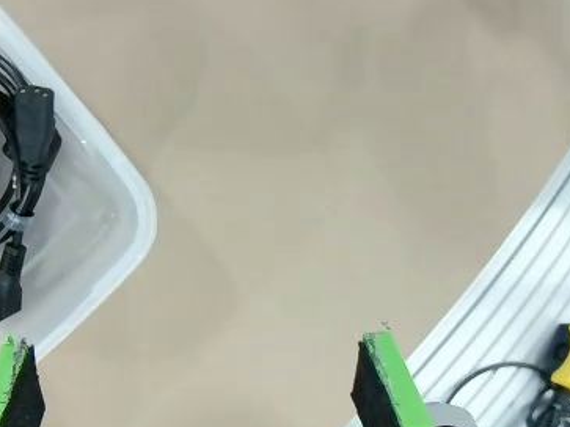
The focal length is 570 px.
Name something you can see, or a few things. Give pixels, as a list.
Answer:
- clear bin (109,228)

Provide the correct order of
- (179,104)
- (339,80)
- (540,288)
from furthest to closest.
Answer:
(540,288) → (339,80) → (179,104)

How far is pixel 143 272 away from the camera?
0.419 m

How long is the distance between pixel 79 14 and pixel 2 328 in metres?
0.250

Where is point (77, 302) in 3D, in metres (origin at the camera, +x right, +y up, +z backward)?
(-0.117, -0.051, -0.306)

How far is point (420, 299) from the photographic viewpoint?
48.0cm

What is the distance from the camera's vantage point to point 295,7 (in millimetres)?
448

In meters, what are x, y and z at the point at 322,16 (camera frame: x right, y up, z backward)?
(0.034, 0.162, -0.454)

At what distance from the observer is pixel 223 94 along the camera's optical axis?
433 mm

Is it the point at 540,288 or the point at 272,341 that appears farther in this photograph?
the point at 540,288

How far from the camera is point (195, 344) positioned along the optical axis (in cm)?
43.0

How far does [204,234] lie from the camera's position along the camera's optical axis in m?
0.431

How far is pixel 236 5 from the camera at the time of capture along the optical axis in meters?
0.435

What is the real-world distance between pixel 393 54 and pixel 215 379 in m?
0.306

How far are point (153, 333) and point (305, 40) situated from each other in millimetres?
263

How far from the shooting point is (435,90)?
48.2 cm

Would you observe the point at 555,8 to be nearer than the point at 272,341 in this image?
No

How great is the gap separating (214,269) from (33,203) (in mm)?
150
